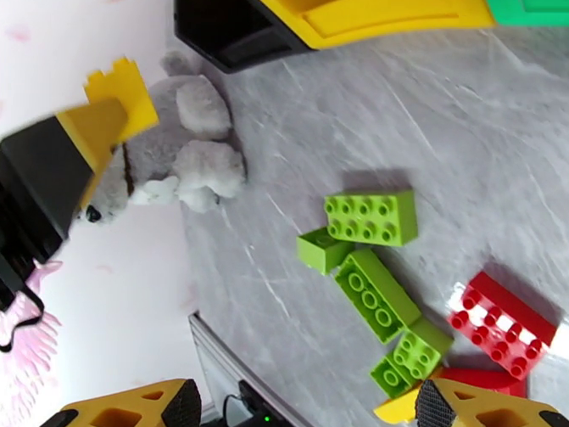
- If the fluffy grey toy dog at (186, 160) should be pushed toward the red brick at (503, 317), do the fingers go on its left or right side in the camera image?
A) right
B) left
- B
- Suppose the red brick at (503, 317) gets bumped leftward in the photo. Does that move it toward the centre?
A) no
B) yes
- B
- In a left-right flipped copy of this image, is the fluffy grey toy dog at (186, 160) to the left or right of the gripper?
A) right
B) left
- A
